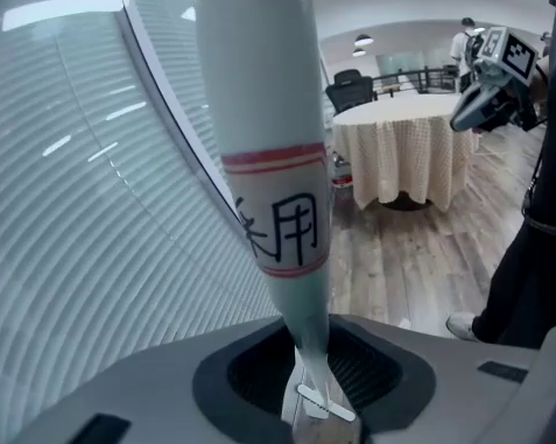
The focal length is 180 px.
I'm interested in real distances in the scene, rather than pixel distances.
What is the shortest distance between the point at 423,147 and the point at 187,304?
1.078 meters

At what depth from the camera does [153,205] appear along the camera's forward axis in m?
0.314

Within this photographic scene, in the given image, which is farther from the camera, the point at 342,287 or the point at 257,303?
the point at 342,287

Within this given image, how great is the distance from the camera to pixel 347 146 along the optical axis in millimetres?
992

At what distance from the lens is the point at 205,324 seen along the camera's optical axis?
1.177ft

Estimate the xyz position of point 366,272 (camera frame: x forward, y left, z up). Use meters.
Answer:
(0.956, -0.534, -0.308)

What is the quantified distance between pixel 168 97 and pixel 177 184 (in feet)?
0.663

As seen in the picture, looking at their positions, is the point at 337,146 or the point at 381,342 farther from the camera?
the point at 337,146

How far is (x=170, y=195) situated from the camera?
0.350 meters

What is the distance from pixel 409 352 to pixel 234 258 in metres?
0.473

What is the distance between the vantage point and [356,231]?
1251 mm

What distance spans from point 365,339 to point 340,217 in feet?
4.860

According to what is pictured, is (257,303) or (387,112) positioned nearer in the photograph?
(257,303)

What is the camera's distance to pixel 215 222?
44.8 cm

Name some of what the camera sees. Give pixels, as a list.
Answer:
- white handle (265, 108)

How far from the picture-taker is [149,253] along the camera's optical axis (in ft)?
0.964

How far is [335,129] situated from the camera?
103.6cm

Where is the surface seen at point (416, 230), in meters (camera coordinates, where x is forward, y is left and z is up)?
(0.980, -0.947, -0.050)
